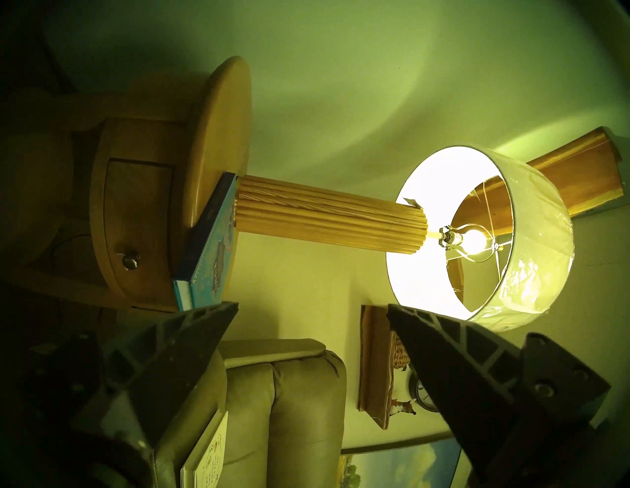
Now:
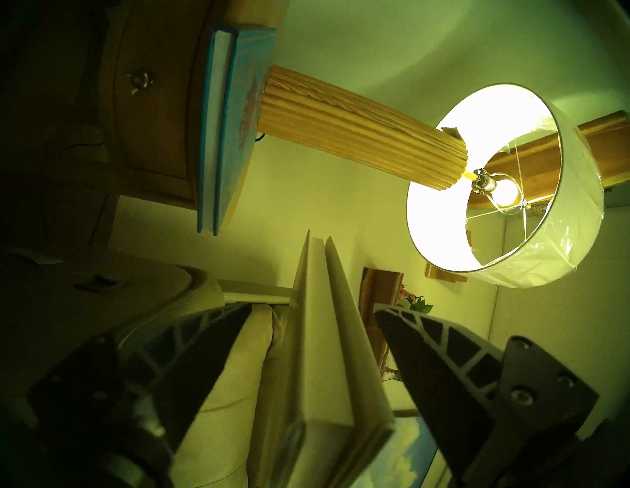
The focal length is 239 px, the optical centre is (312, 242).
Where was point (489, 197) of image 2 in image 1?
[459, 250]
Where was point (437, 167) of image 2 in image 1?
[399, 240]
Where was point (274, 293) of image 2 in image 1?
[273, 352]
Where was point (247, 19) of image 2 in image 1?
[201, 206]
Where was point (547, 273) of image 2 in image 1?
[517, 321]
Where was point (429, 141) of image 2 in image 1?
[386, 220]
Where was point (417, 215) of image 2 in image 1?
[397, 266]
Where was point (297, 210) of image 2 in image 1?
[291, 258]
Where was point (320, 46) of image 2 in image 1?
[289, 124]
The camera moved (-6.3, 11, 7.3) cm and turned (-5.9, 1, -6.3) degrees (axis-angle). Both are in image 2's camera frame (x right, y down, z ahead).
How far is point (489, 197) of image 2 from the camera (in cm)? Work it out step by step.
In image 1: (459, 250)
Lens distortion: too large to triangulate
Depth by eye ≈ 54.7 cm
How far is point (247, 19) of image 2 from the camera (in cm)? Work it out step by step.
In image 1: (201, 206)
Lens distortion: too large to triangulate
Depth by eye ≈ 16.8 cm
